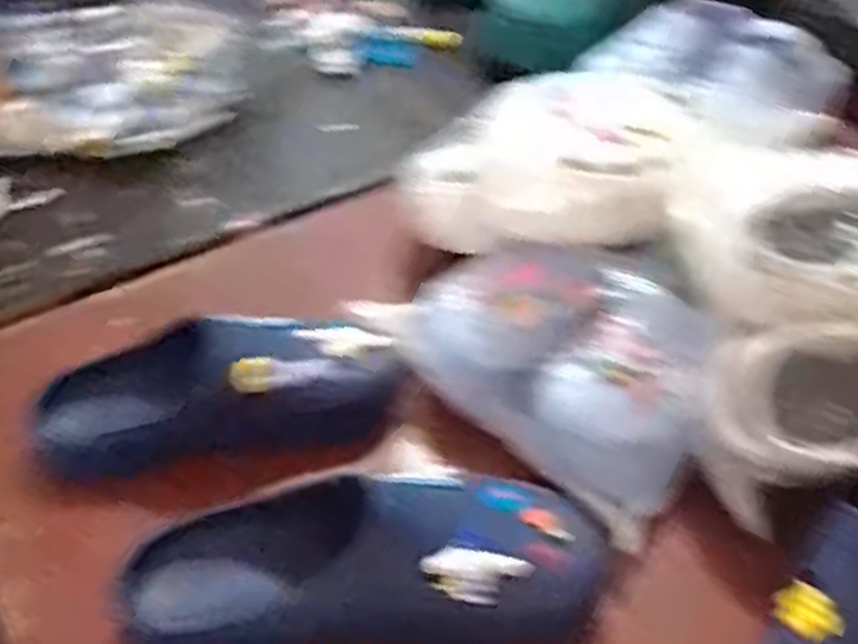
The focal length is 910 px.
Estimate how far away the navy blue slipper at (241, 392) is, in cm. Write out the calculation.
Opposite edges: (30, 420), (403, 362)
Real size parallel to the image plane ≈ 27.8 cm
Apparent size = √((403 - 30)² + (420 - 362)²) = 377 px
Distance = focal length · real size / apparent size = 910 · 27.8 / 377 = 67.1 cm
